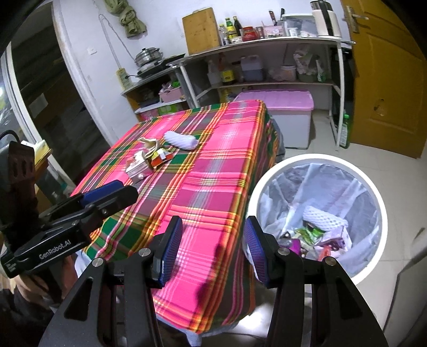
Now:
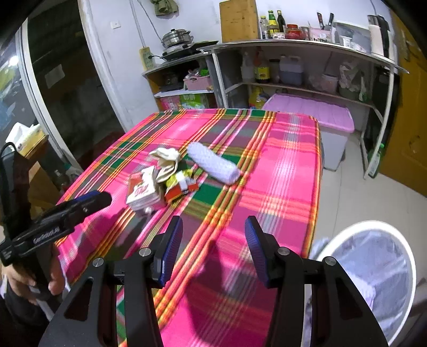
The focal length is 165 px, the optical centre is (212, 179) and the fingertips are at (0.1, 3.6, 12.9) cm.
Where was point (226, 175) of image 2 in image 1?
[189, 144]
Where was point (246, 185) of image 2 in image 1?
[203, 148]
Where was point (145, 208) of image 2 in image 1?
[138, 174]
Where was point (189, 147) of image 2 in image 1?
[165, 135]
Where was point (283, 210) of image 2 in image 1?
[227, 155]
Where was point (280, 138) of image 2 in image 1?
[230, 118]
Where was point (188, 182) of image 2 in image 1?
[166, 154]
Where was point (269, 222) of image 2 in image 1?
[218, 163]
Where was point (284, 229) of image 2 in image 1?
[228, 164]
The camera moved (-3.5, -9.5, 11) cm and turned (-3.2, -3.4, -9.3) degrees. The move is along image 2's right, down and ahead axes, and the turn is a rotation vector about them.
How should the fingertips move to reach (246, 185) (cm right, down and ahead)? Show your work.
In image 1: (203, 148)
Lens distortion: small
With the camera's turn undone = (203, 148) rotated by (3.2, 3.4, 9.3) degrees = (219, 138)
Shift in y = 138 - 185 = -47 px
Pixels from centre = 138 - 179 = -41 px
Depth = (focal length * move down - pixels from centre * move ahead) / shift = (165 * (-9.5) - (-41) * 11) / (-47) = (-1567.5 - (-451)) / (-47) = -1116.5 / (-47) = 23.8 cm
Right of the camera = (x - centre x) * depth / focal length = (246 - 212) * 23.8 / 165 = 4.9 cm
Down from the camera = (y - centre y) * depth / focal length = (185 - 179) * 23.8 / 165 = 0.9 cm
Offset = (right, down, depth) - fingertips = (4.9, 0.9, 23.8) - (0.1, 3.6, 12.9) = (4.8, -2.7, 10.9) cm
Between the fingers? no
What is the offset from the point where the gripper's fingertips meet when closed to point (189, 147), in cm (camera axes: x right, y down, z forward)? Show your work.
In image 1: (165, 135)
Lens distortion: too large to triangulate
Depth by eye ~ 28.8 cm
Right of the camera ~ -4.2 cm
Down from the camera ~ -5.7 cm
Offset = (right, down, depth) - fingertips = (-4.2, -5.7, 28.8) - (0.1, 3.6, 12.9) = (-4.3, -9.3, 15.9) cm
Between the fingers? no
